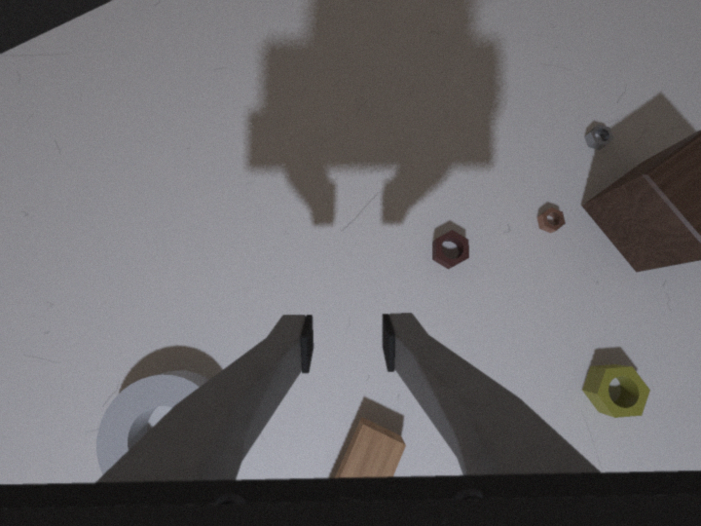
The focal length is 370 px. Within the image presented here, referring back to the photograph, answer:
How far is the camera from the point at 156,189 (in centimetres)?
23.4

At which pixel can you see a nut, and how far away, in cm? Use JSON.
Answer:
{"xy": [460, 244], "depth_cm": 22.4}

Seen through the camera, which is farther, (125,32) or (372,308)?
(125,32)

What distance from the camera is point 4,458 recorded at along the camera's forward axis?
0.207m

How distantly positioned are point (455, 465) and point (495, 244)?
12.9 centimetres

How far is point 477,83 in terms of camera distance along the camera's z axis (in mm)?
249

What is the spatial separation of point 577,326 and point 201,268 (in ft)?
0.747

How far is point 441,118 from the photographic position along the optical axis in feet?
0.801

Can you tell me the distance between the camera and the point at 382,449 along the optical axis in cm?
19.5

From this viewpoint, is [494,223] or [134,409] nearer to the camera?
[134,409]

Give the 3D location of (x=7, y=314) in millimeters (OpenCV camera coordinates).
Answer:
(-201, 30, 220)

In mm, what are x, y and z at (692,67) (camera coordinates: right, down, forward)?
(230, -131, 252)

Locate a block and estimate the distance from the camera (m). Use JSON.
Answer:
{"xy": [372, 452], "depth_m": 0.195}

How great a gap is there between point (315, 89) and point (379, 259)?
0.120m

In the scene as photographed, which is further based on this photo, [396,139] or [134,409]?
[396,139]

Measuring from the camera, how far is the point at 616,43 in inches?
10.03

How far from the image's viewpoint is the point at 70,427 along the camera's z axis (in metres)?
0.210

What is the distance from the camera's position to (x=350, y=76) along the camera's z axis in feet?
0.814

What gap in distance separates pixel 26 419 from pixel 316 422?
0.534 ft
